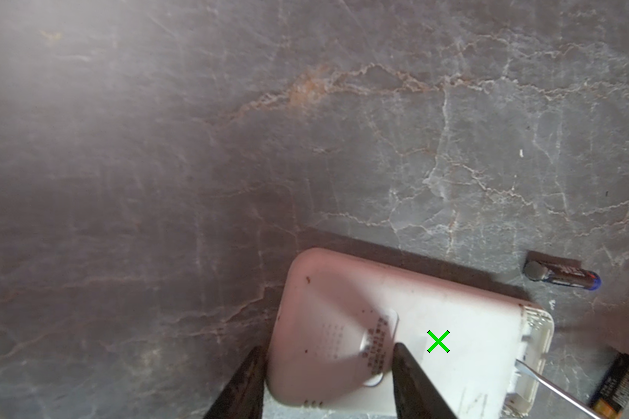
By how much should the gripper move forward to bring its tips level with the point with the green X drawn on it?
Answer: Around 8 millimetres
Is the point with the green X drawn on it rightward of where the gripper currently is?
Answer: Yes
